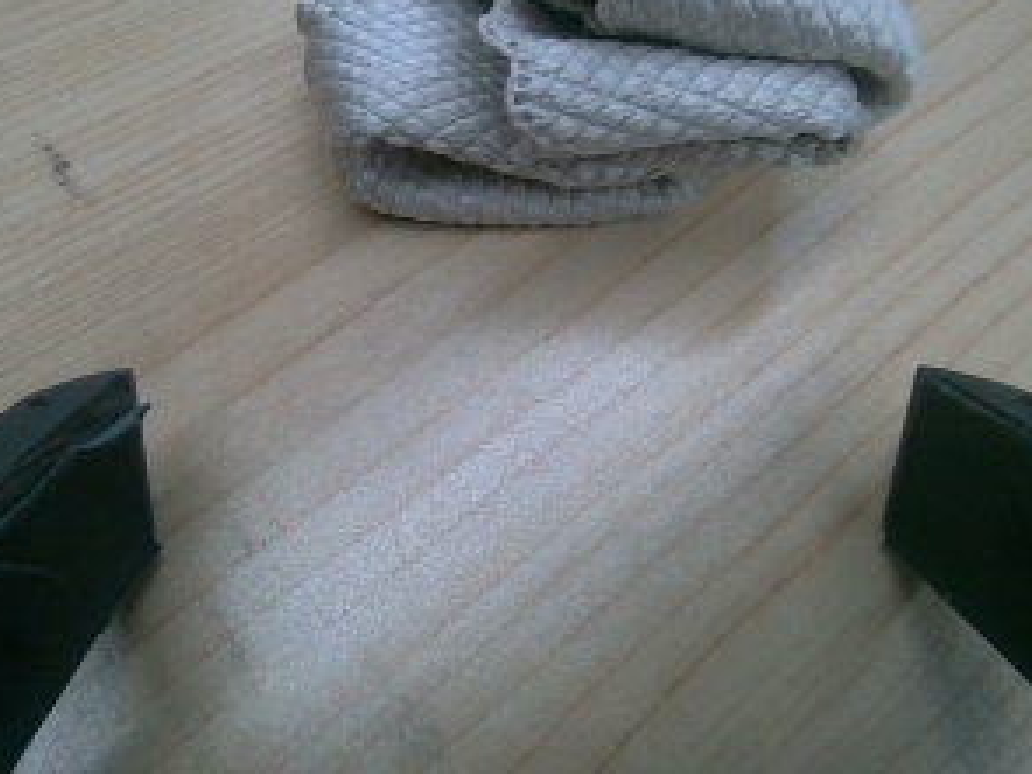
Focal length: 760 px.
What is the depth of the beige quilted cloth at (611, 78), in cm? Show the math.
Physical size: about 7.1 cm
Opposite edges: (309, 78), (914, 78)
Size in the image = 914 - 309 = 605 px
Distance from the camera = focal length * physical size / size in the image = 760 * 7.1 / 605 = 8.9 cm
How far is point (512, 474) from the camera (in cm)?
10.1
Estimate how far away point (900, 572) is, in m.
0.10
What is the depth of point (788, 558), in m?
0.10
